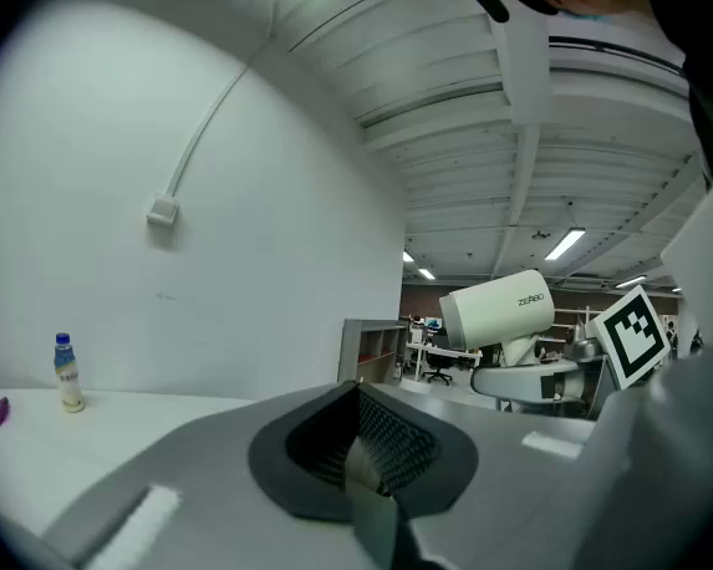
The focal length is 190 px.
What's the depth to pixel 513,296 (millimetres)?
approximately 149 millimetres
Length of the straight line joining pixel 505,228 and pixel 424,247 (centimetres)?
approximately 164.6 centimetres
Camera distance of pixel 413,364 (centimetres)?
approximately 454.3 centimetres
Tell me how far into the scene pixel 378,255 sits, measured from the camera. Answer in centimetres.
approximately 159.9 centimetres
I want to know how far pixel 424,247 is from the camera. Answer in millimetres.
approximately 3782 millimetres
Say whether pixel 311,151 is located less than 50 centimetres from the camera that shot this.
no
